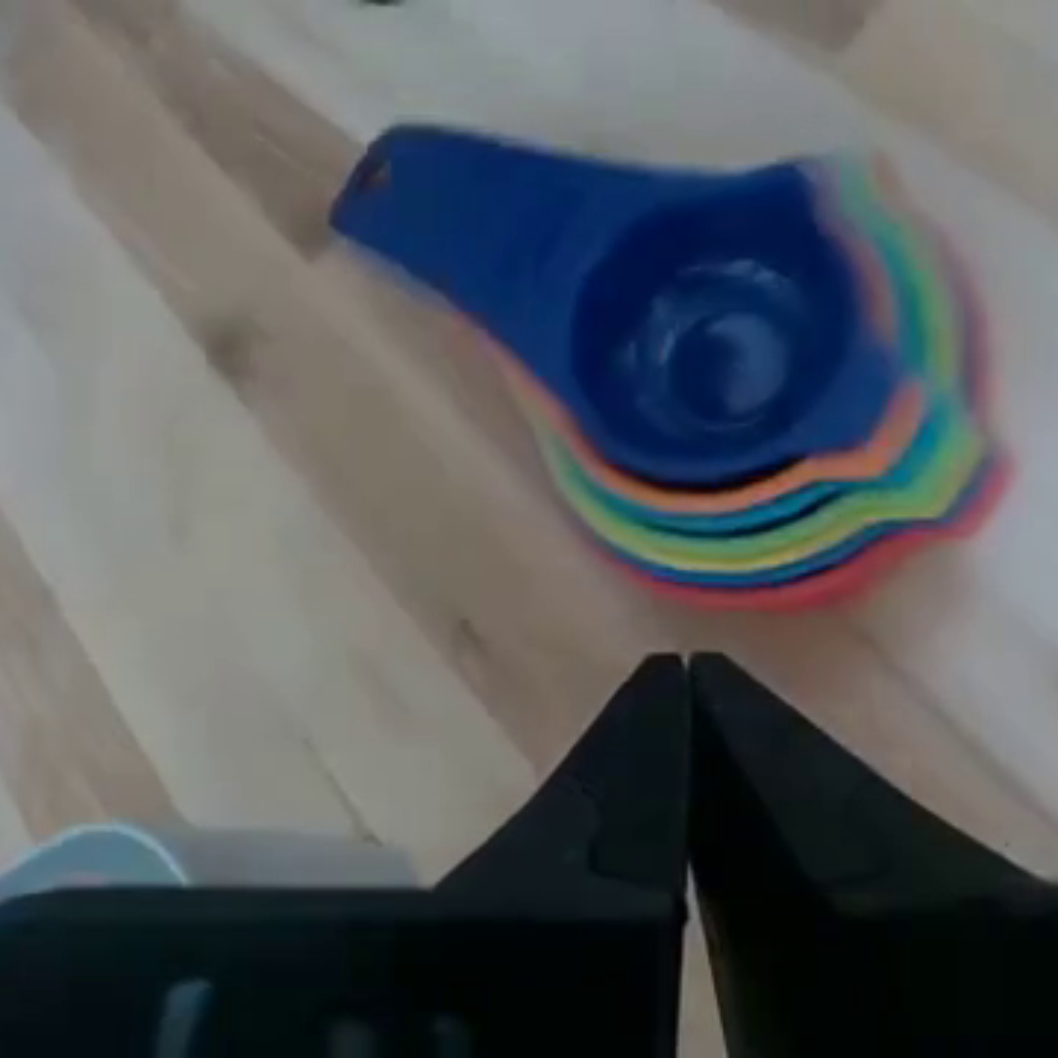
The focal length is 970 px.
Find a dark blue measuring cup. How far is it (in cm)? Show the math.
Location: (656, 280)
Endpoints: (598, 453), (626, 167)
Apparent size = √((626 − 598)² + (453 − 167)²) = 287 px
True size ≈ 5.3 cm
Depth = focal length × true size ÷ apparent size = 970 × 5.3 ÷ 287 = 17.9 cm
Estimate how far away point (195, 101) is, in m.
0.33
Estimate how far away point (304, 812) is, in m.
0.25
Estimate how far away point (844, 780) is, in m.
0.07
